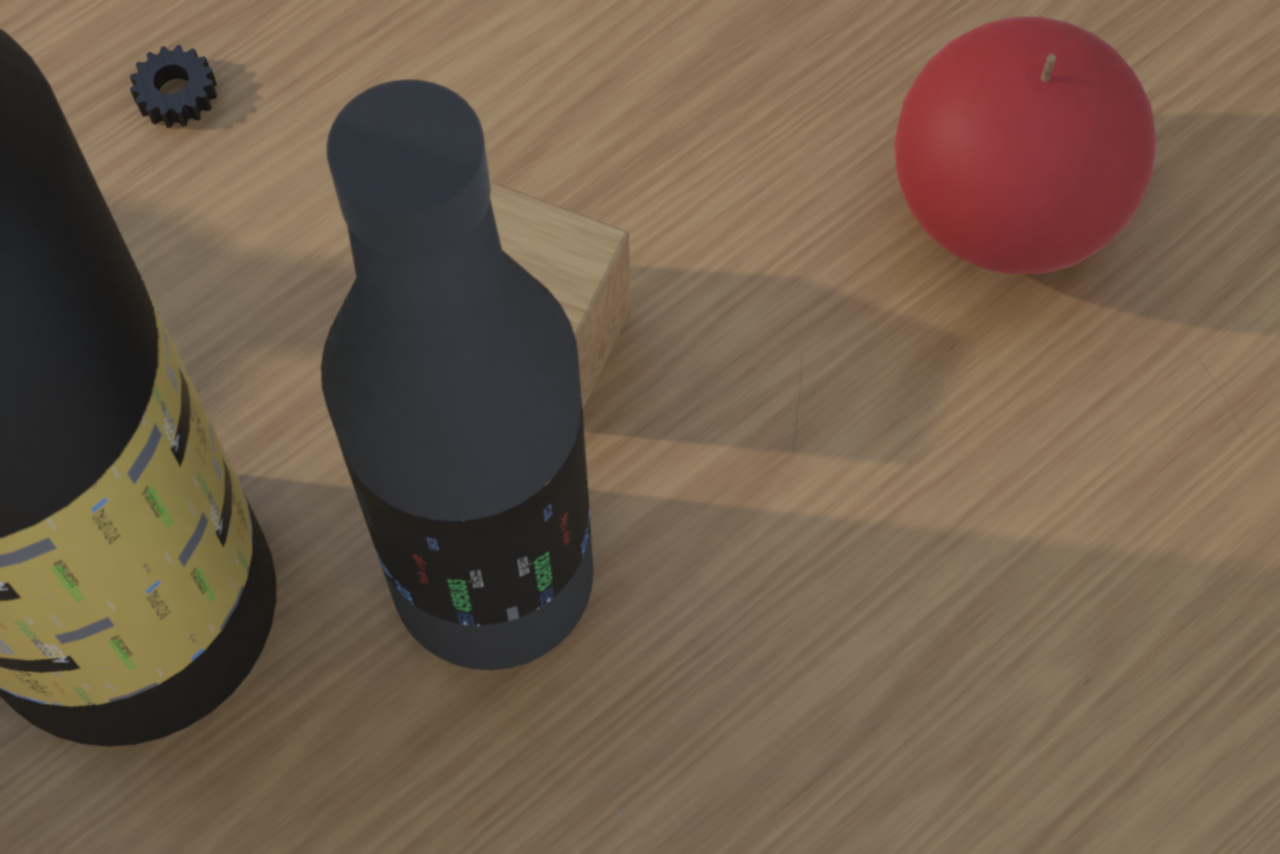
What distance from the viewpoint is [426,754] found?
0.564 meters

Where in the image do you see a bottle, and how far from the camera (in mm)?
[454, 389], 428 mm

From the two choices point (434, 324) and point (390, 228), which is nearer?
point (390, 228)

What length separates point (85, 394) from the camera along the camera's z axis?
0.406 meters

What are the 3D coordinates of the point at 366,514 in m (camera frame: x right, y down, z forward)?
(-0.069, 0.022, 0.501)

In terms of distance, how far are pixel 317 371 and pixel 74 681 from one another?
141 millimetres

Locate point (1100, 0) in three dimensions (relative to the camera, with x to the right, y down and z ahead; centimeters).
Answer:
(15.6, -14.4, 67.2)

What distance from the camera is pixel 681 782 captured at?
0.560 meters

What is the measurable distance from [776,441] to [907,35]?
0.515ft

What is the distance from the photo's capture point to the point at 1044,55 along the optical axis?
577 mm

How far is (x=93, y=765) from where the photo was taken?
1.846ft

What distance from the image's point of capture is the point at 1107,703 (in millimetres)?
569

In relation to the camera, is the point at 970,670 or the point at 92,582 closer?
the point at 92,582

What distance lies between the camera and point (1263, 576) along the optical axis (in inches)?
23.03

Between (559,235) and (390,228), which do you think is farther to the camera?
(559,235)

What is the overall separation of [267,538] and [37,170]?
24.0 centimetres

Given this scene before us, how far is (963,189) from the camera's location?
0.578 m

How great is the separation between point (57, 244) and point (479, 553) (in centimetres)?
15.1
